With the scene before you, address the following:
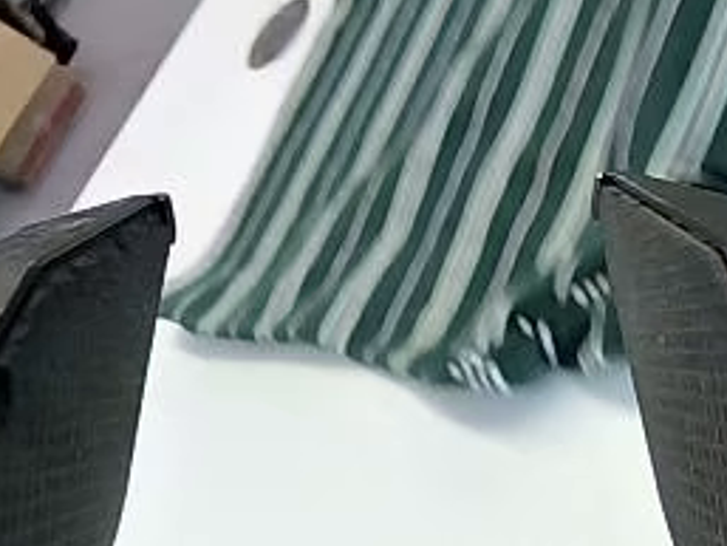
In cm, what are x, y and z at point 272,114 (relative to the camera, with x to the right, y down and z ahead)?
(-4.8, -8.5, 44.7)

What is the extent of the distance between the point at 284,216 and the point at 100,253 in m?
0.307

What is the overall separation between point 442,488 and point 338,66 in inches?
9.39

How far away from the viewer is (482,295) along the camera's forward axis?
26.9 centimetres

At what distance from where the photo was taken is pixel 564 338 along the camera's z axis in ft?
0.786

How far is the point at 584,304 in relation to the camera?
23.7cm

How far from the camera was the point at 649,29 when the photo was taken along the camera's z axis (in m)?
0.269

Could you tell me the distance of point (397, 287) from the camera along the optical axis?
0.305 m

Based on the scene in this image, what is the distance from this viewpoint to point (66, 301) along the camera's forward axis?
0.073m

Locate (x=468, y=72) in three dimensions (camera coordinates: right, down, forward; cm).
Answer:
(4.3, -8.3, 34.5)

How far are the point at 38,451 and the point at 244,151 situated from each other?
0.394 metres

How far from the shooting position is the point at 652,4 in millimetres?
277

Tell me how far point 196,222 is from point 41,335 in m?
0.380

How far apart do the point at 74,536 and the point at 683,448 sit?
0.179 feet

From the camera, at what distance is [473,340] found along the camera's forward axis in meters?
0.260

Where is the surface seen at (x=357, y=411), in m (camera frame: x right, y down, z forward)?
(-0.002, 0.046, 0.296)

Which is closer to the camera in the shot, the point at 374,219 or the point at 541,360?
the point at 541,360

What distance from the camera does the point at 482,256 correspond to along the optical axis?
280 millimetres
